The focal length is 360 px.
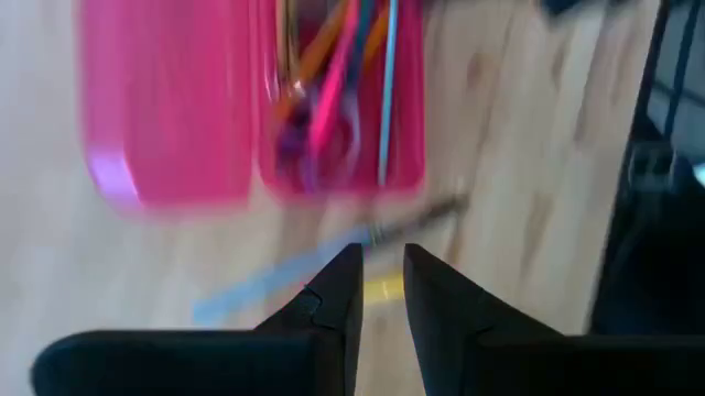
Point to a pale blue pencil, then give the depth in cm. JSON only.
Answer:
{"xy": [255, 290], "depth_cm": 30.1}

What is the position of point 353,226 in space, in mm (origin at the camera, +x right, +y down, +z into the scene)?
(-2, 23, 334)

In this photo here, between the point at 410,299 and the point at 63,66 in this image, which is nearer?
the point at 410,299

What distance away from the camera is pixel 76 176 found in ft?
0.84

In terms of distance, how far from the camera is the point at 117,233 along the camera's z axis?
0.871 ft

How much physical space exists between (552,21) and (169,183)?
0.46 m

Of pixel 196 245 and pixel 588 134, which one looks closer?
pixel 196 245

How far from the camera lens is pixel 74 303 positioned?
255 millimetres

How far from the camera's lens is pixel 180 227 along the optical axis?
11.07 inches

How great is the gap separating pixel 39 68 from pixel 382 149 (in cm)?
26.8

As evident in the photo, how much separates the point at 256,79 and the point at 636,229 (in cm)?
52.0

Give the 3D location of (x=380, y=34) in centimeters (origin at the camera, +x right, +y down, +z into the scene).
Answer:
(2.3, -15.3, 32.6)

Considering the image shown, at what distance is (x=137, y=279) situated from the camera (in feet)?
0.89

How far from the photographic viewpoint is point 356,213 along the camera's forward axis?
33.5 centimetres

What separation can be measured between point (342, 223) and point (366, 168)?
2.22 inches

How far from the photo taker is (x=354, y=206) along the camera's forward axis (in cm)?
33.5

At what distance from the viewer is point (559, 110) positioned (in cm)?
43.2

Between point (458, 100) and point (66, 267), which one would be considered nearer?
point (66, 267)
